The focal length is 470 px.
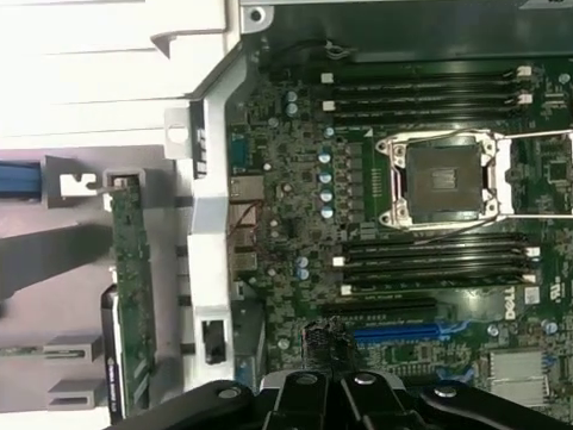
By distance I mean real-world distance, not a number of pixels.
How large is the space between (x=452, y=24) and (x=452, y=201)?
0.464ft

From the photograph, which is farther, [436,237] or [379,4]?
[436,237]

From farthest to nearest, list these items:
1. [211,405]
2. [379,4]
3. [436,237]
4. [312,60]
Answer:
[436,237] > [312,60] > [379,4] > [211,405]

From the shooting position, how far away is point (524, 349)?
0.362 metres

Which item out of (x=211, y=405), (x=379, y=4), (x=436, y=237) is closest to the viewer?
(x=211, y=405)

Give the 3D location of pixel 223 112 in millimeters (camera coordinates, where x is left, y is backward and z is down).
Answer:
(30, -222, -49)

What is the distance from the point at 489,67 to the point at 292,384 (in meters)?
0.321

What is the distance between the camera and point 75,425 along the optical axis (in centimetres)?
39.1

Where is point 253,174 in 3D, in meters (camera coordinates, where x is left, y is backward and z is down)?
(0.024, -0.342, -0.030)

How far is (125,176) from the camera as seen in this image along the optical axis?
33.2cm

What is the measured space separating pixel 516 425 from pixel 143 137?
344 millimetres

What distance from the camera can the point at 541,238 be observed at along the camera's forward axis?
0.358 meters

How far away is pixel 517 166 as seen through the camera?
355 millimetres

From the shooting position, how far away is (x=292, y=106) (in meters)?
0.346

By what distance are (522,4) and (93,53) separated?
12.16 inches

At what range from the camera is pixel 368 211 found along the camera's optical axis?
0.358m

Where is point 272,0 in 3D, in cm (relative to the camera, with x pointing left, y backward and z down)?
(0.6, -20.5, -9.5)

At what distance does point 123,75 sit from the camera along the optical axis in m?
0.373

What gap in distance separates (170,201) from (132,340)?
0.111 m

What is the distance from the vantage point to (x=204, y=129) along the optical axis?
223 mm

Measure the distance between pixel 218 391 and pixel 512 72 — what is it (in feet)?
1.101

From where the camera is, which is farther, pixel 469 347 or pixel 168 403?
pixel 469 347
